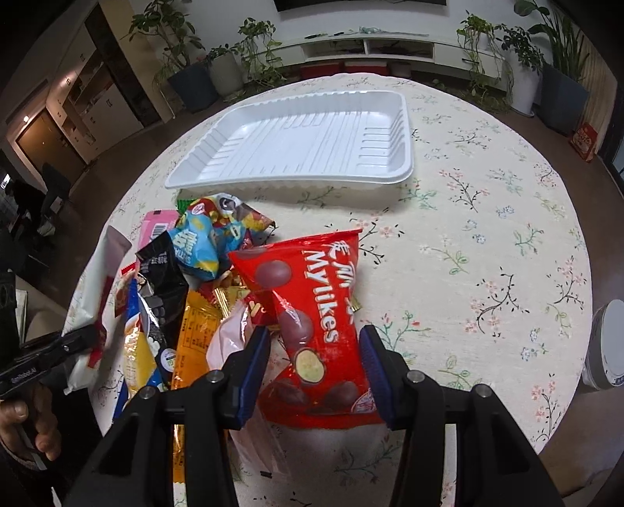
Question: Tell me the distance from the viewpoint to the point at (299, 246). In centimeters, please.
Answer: 12.4

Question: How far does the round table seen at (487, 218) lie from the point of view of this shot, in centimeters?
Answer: 16.6

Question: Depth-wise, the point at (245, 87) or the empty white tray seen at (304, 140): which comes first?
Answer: empty white tray seen at (304, 140)

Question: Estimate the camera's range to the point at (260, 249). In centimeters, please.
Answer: 12.7

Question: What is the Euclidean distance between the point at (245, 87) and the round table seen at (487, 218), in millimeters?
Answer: 2495

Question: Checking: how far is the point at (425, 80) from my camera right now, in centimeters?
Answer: 127.7

